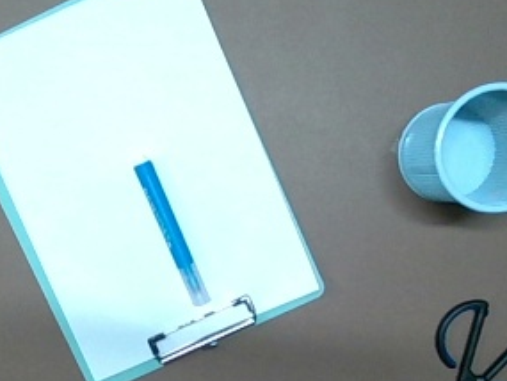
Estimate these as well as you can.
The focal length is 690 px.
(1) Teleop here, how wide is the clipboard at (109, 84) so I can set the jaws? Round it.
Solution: 9 inches
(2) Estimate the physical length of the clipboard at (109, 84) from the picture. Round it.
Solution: 12 inches
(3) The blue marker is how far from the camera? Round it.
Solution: 22 inches
